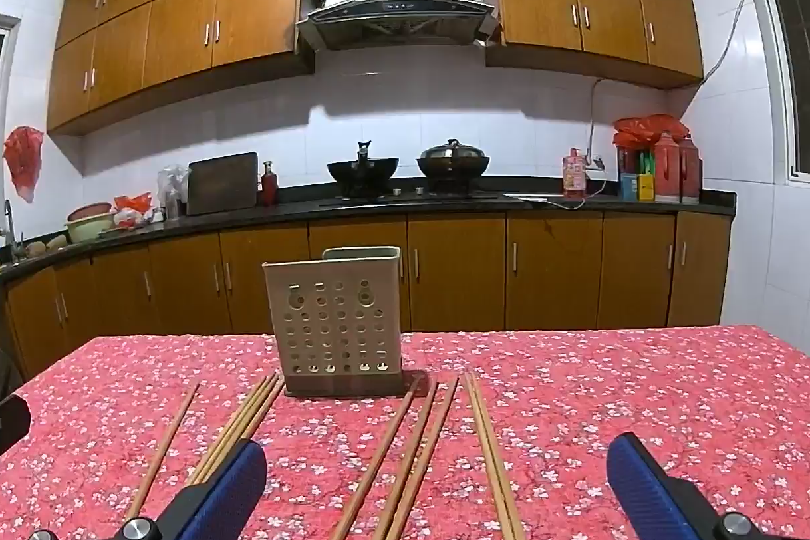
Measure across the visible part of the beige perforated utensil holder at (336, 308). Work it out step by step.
Physical size ≈ 12.8 cm
Opposite edges: (272, 324), (399, 320)
Size in pixels = sqrt((399 - 272)^2 + (324 - 320)^2) = 127 px
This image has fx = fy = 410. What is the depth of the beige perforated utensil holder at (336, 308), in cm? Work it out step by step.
Distance from the camera = focal length * physical size / size in pixels = 410 * 12.8 / 127 = 41.3 cm
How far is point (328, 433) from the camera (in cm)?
34.8
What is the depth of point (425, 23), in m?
1.487
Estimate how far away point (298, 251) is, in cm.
148.9
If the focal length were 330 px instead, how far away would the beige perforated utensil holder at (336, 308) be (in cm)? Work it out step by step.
Distance from the camera = focal length * physical size / size in pixels = 330 * 12.8 / 127 = 33.3 cm
